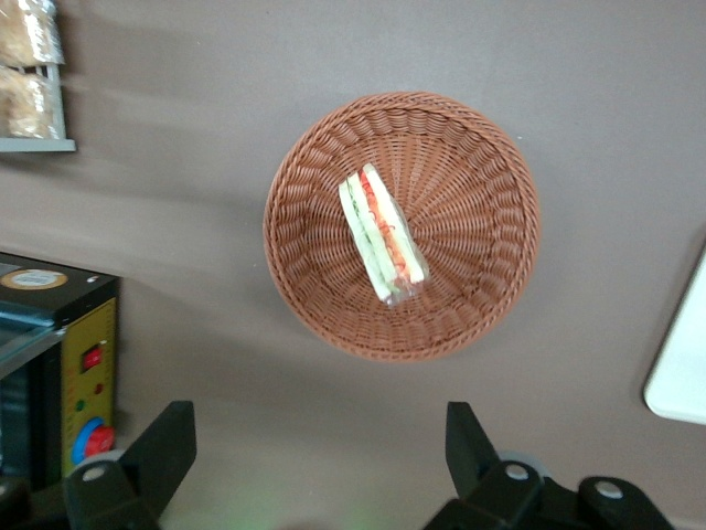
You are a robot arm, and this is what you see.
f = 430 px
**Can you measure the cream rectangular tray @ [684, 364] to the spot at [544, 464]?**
Roughly 22.3 cm.

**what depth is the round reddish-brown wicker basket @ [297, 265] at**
Roughly 50.6 cm.

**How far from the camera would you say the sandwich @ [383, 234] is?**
Roughly 42.1 cm.

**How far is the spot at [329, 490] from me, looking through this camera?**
Roughly 62.9 cm.

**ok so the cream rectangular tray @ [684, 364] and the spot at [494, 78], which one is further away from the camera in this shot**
The cream rectangular tray @ [684, 364].

